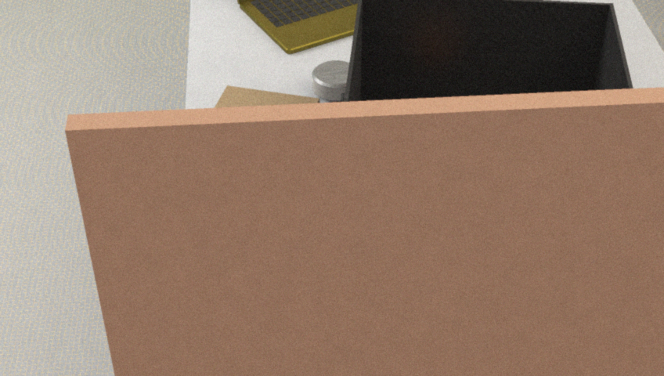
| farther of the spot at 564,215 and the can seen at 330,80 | can seen at 330,80 |
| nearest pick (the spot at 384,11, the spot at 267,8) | spot at 384,11 |
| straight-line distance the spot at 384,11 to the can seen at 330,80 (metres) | 0.18 |
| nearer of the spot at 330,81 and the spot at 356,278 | spot at 356,278 |
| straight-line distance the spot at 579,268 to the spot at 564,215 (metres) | 0.07 |
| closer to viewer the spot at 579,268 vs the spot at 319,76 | spot at 579,268 |
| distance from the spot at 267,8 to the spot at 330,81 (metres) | 0.32 |
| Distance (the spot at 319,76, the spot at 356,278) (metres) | 0.97 |
